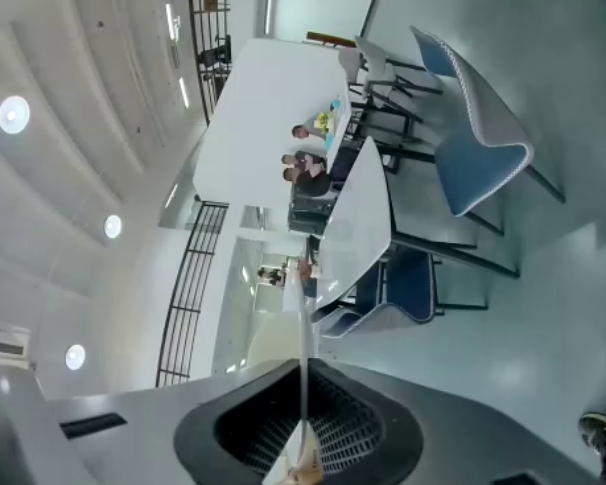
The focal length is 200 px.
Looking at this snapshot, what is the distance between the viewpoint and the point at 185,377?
134.70 inches

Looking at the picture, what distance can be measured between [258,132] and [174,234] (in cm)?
350.2

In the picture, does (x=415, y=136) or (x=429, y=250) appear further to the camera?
(x=415, y=136)

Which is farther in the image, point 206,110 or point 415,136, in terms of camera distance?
point 206,110

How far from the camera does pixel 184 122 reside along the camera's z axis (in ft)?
22.257

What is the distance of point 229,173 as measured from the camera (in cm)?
437.4

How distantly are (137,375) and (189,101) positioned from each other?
885.0 centimetres

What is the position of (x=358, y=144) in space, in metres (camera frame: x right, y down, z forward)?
(0.823, -1.477, 2.824)

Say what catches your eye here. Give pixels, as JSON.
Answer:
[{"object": "plate", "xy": [305, 316]}]

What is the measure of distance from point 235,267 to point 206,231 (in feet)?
4.094

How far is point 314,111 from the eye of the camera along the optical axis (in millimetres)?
2952

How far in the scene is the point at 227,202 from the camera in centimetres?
532.9

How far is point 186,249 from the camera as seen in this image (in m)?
4.731

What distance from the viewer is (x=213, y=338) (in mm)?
3832

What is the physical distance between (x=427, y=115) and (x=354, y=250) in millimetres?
1546

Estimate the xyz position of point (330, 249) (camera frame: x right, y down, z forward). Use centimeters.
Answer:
(18.9, 4.3, 134.6)

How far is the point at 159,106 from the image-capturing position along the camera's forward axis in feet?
16.767

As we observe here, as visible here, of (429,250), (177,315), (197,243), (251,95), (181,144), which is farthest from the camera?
(181,144)
